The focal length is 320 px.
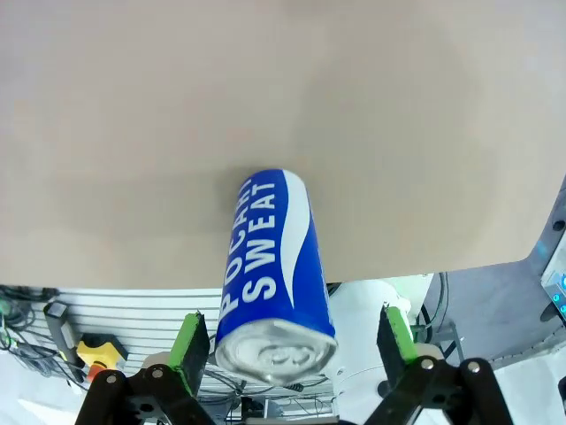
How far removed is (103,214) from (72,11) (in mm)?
150

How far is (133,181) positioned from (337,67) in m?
0.155

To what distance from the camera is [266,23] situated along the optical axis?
158mm

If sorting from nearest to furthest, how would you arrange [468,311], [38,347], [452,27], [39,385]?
[452,27], [38,347], [39,385], [468,311]

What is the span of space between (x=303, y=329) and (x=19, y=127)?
0.781 feet

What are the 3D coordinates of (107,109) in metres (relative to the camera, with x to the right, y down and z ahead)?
(-0.115, -0.071, 0.177)

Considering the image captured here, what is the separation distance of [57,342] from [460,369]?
0.639m

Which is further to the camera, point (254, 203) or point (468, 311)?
point (468, 311)

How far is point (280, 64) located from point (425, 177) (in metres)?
0.130

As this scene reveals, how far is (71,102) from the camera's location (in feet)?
0.558

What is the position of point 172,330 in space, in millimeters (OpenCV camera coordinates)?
(-195, 188, 502)

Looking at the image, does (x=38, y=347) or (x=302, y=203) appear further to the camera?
(x=38, y=347)

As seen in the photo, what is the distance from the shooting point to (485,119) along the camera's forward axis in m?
0.193

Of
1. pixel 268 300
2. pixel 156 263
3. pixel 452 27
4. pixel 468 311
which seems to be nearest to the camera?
pixel 268 300

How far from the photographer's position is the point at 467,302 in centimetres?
167.3

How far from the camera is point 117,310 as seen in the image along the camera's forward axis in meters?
0.471

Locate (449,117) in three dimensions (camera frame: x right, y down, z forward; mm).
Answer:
(111, -70, 193)

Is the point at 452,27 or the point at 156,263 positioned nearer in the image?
the point at 452,27

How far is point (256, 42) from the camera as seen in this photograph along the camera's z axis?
0.537ft

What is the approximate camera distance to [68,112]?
17.4cm

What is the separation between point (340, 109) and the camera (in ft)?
0.621

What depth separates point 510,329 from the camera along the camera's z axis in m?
1.951

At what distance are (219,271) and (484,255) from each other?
250mm
